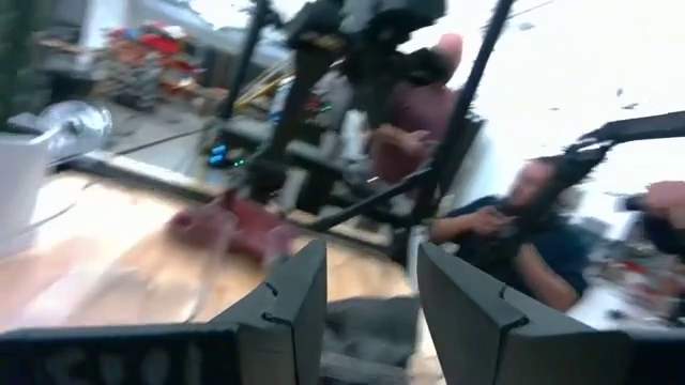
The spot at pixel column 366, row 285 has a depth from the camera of 66.3 centimetres.
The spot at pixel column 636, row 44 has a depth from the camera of 286.5 centimetres.
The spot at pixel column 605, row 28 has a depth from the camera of 296.3 centimetres.
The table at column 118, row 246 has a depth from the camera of 43.9 centimetres.
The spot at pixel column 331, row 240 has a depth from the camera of 78.7 centimetres.
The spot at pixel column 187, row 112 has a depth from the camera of 384.2 centimetres.
